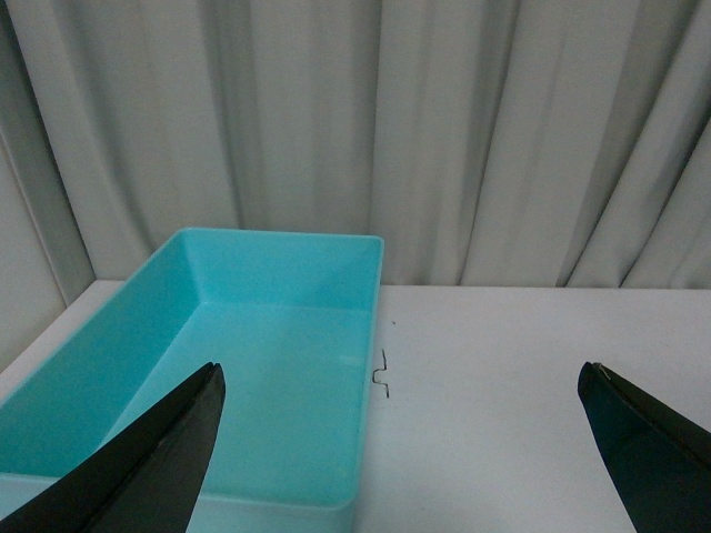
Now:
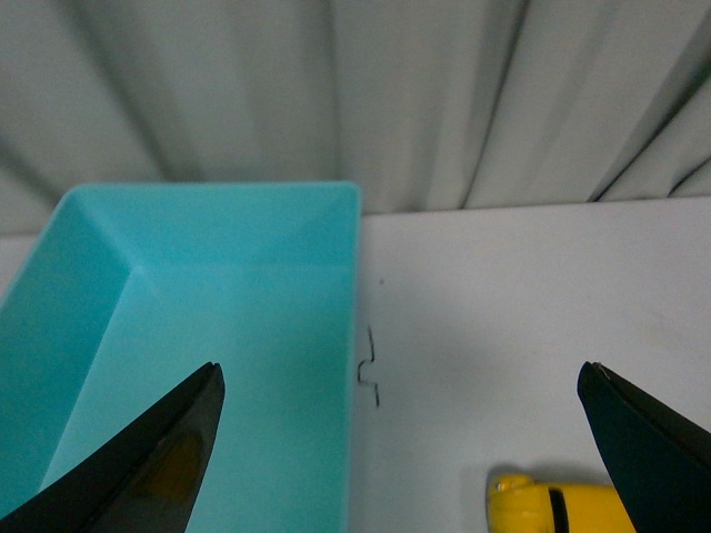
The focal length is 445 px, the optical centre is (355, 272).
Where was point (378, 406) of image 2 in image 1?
[388, 398]
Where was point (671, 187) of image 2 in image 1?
[619, 278]
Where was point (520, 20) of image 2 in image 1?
[488, 140]
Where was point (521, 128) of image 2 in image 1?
[496, 213]
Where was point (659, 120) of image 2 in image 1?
[594, 218]
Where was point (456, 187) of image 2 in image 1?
[452, 262]
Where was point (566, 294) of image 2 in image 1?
[540, 341]
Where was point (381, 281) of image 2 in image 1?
[393, 323]
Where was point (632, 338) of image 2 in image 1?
hidden
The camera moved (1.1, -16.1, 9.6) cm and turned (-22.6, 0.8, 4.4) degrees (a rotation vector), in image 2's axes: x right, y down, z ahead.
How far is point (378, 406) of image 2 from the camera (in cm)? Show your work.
Match in image 1: (388, 398)
Lens distortion: small
Corrected for the turn = (388, 398) rotated by (22.6, -0.8, -4.4) degrees = (383, 217)
Shift in y = 217 − 406 = -189 px
Pixels from centre = 217 − 272 = -55 px
Depth = (focal length × move down − pixels from centre × move ahead) ÷ shift = (445 × (-16.1) − (-55) × 9.6) ÷ (-189) = (-7164.5 − (-528)) ÷ (-189) = -6636.5 ÷ (-189) = 35.1 cm
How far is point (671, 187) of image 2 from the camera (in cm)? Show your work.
Match in image 1: (619, 278)
Lens distortion: small
Corrected for the turn = (619, 278) rotated by (22.6, -0.8, -4.4) degrees = (626, 72)
Shift in y = 72 − 187 = -115 px
Pixels from centre = 72 − 272 = -200 px
Depth = (focal length × move down − pixels from centre × move ahead) ÷ shift = (445 × (-16.1) − (-200) × 9.6) ÷ (-115) = (-7164.5 − (-1920)) ÷ (-115) = -5244.5 ÷ (-115) = 45.6 cm
